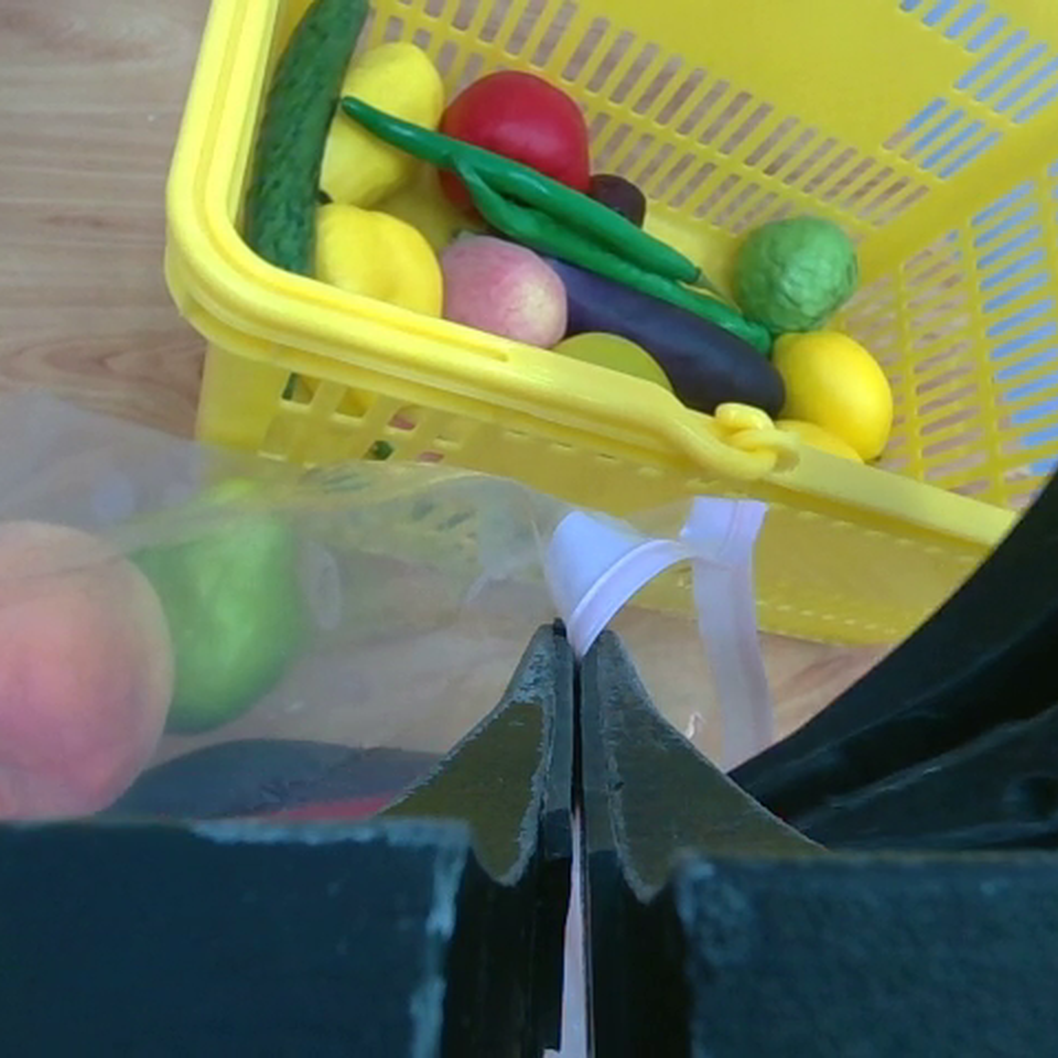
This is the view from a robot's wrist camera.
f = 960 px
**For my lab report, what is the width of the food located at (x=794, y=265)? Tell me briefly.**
Something like 75 millimeters.

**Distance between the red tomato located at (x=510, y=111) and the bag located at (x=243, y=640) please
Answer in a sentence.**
I'd say 304 millimeters.

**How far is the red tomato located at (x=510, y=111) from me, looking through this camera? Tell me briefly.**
463 millimeters, roughly.

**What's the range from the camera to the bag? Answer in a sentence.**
It's about 289 millimeters away.

